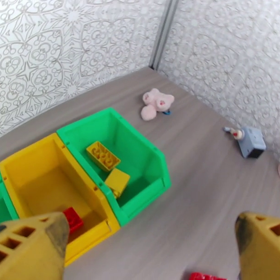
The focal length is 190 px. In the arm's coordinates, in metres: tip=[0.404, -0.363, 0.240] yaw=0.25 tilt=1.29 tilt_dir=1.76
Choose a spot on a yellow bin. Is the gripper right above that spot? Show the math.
Yellow bin: at (37, 166)
Where the gripper would land: (115, 264)
Offset right in the image ≈ -0.158 m
Offset up in the image ≈ 0.138 m
Image right, in the arm's axes = (cos(yaw), sin(yaw)) = (cos(0.25), sin(0.25)) = (0.969, 0.247)
Image up, in the arm's axes = (-sin(yaw), cos(yaw)) = (-0.247, 0.969)
Move = offset right * image right + offset up * image up = -0.158 * (0.969, 0.247) + 0.138 * (-0.247, 0.969) = (-0.187, 0.095) m
New position = tip + move = (0.404, -0.363) + (-0.187, 0.095) = (0.217, -0.268) m
Distance to move = sqrt((-0.187)^2 + 0.095^2) = 0.210 m
Lined up (within 0.02 m)? 0.210 >= 0.02, so no
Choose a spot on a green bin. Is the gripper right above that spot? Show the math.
Green bin: at (139, 152)
Where the gripper would land: (115, 264)
Offset right in the image ≈ 0.022 m
Offset up in the image ≈ 0.192 m
Image right, in the arm's axes = (cos(yaw), sin(yaw)) = (cos(0.25), sin(0.25)) = (0.969, 0.247)
Image up, in the arm's axes = (-sin(yaw), cos(yaw)) = (-0.247, 0.969)
Move = offset right * image right + offset up * image up = 0.022 * (0.969, 0.247) + 0.192 * (-0.247, 0.969) = (-0.026, 0.191) m
New position = tip + move = (0.404, -0.363) + (-0.026, 0.191) = (0.378, -0.172) m
Distance to move = sqrt((-0.026)^2 + 0.191^2) = 0.193 m
Lined up (within 0.02 m)? 0.193 >= 0.02, so no
